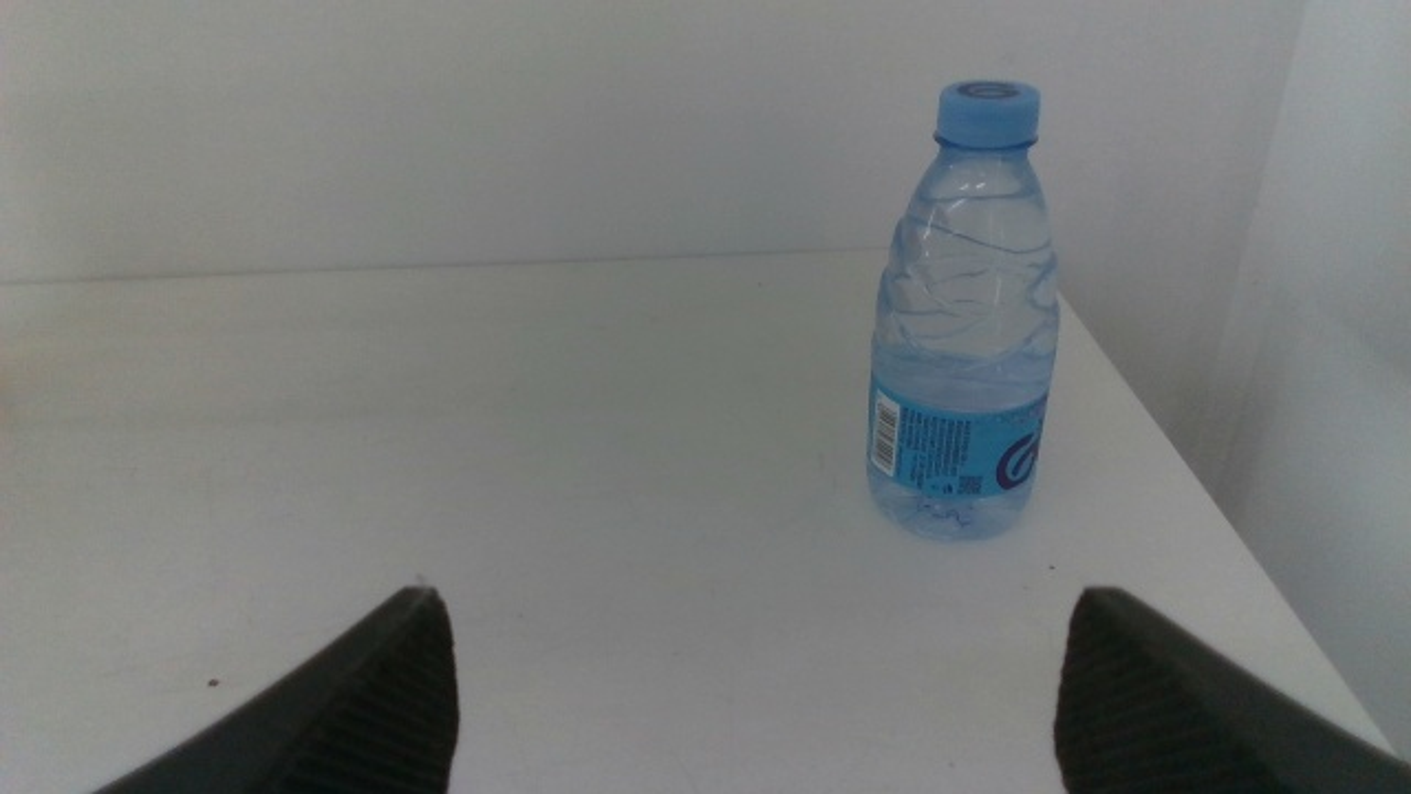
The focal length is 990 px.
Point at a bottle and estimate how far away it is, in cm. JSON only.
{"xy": [966, 290], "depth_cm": 33.8}
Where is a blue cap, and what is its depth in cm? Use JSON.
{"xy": [986, 117], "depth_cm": 30.9}
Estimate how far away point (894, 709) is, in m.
0.323
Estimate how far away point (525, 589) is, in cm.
37.7
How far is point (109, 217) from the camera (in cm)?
60.9
